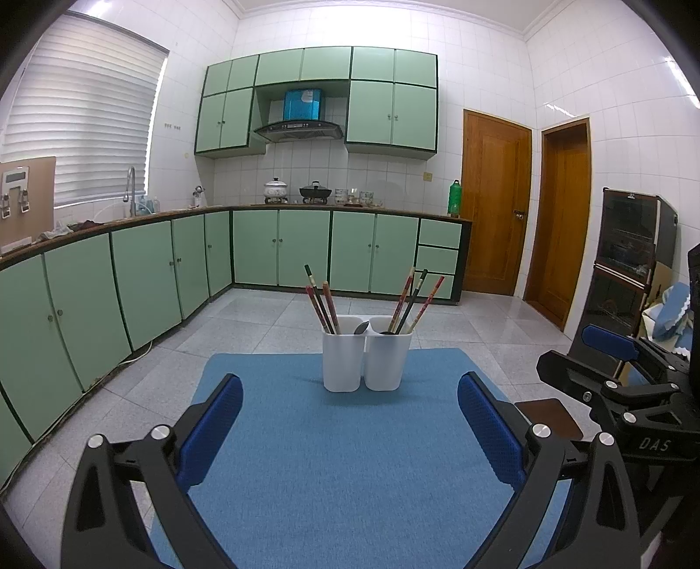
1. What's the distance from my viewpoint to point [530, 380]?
4.1 feet.
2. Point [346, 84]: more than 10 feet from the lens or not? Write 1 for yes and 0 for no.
0
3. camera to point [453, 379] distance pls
1.6 feet.
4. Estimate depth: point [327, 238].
7.1 feet.
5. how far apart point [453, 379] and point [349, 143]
6.8 feet.
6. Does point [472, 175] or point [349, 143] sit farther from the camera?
Point [472, 175].
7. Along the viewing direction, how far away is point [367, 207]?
6.9 feet.
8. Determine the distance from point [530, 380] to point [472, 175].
6.7 feet.
